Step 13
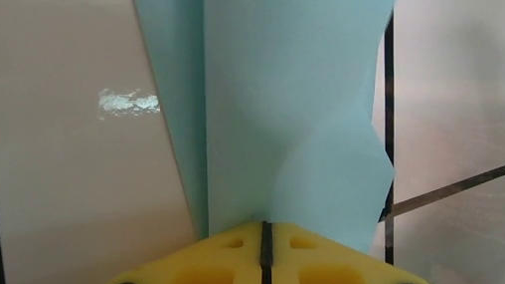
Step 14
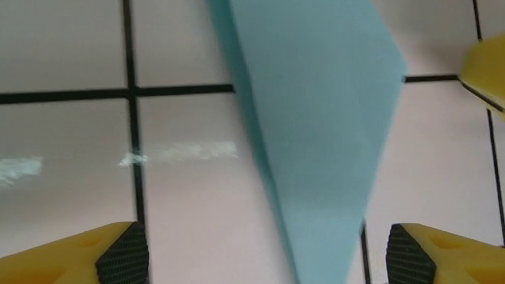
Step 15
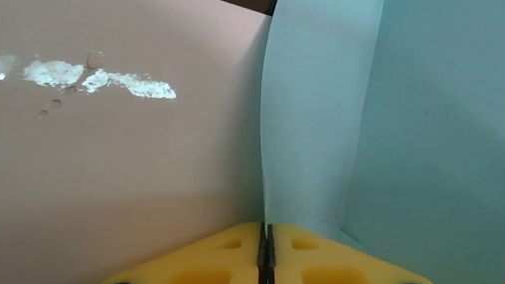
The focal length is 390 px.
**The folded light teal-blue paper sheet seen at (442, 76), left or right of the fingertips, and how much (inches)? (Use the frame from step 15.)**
1.9 in to the right

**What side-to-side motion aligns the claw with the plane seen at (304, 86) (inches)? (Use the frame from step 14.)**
0.7 in to the right

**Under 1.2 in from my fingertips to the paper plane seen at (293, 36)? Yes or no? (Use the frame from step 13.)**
no

